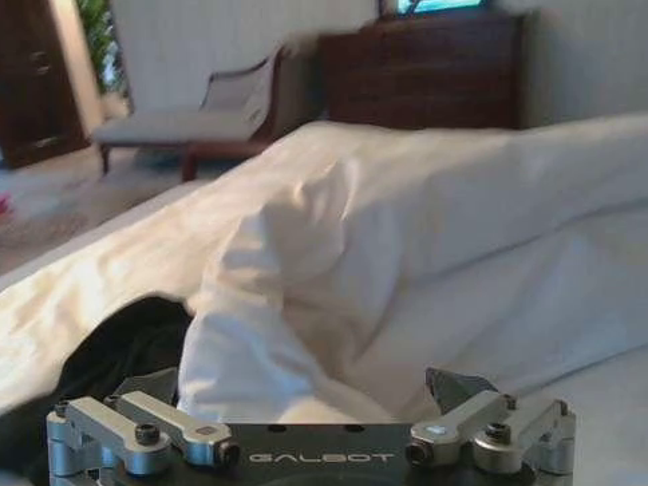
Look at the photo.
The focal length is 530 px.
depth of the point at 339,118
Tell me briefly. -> Estimated at 337 cm.
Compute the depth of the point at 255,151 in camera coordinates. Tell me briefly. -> Approximately 203 cm.
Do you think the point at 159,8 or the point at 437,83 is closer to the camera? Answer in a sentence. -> The point at 437,83 is the nearer one.
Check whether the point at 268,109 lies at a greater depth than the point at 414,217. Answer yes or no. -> yes
